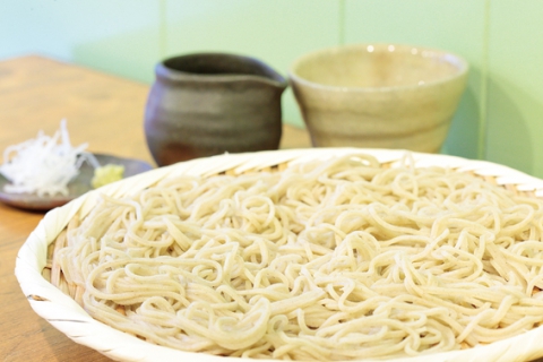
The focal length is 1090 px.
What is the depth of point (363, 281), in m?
0.444
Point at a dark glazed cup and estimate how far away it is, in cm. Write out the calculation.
Position in the image: (213, 108)
Opposite edges: (145, 119), (281, 95)
Span in pixels = √((281 − 145)² + (119 − 95)²) = 138 px
Physical span ≈ 7.3 cm
Depth = focal length × physical span ÷ span in pixels = 1090 × 7.3 ÷ 138 = 57.7 cm
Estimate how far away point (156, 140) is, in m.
0.593
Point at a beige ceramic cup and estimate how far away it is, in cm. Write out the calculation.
Position in the image: (378, 96)
Opposite edges: (294, 94), (459, 96)
Span in pixels = √((459 − 294)² + (96 − 94)²) = 165 px
Physical span ≈ 8.7 cm
Depth = focal length × physical span ÷ span in pixels = 1090 × 8.7 ÷ 165 = 57.5 cm
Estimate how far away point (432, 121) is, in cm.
56.9
